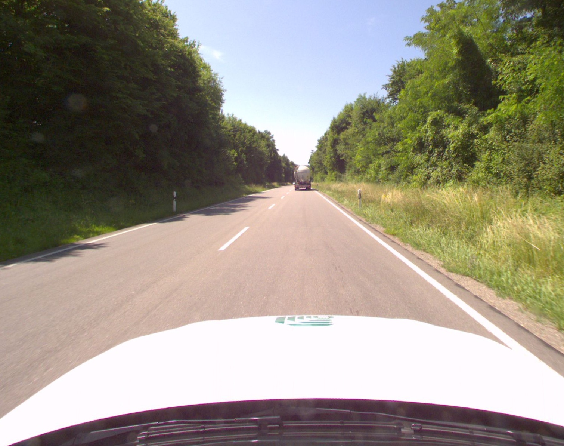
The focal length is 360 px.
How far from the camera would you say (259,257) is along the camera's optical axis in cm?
748

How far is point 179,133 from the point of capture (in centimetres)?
2937

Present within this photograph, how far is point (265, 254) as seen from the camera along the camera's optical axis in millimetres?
7596

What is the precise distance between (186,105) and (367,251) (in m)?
23.7

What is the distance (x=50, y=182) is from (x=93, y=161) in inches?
180

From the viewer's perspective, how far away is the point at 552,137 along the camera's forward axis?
10829 millimetres

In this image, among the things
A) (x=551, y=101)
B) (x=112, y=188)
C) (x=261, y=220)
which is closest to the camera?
(x=551, y=101)

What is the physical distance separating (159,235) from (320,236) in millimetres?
4702

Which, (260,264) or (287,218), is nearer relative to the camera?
(260,264)

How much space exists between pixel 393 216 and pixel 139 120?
1693 cm

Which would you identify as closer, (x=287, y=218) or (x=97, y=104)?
(x=287, y=218)

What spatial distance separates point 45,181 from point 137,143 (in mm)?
11285

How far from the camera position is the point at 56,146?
1792 centimetres

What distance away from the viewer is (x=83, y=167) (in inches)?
775

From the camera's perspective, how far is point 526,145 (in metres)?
11.0

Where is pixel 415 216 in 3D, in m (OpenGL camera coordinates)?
(4.34, 0.22, -11.53)

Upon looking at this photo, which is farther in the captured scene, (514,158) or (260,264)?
(514,158)

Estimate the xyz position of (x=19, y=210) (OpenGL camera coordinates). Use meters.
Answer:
(-9.32, 0.52, -13.46)

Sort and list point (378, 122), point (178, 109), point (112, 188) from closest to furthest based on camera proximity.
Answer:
1. point (112, 188)
2. point (178, 109)
3. point (378, 122)

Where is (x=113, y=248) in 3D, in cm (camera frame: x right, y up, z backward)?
(-395, -56, -892)

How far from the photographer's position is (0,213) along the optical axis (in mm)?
12534

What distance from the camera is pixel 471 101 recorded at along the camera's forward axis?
17334mm

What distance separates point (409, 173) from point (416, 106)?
14.0 ft
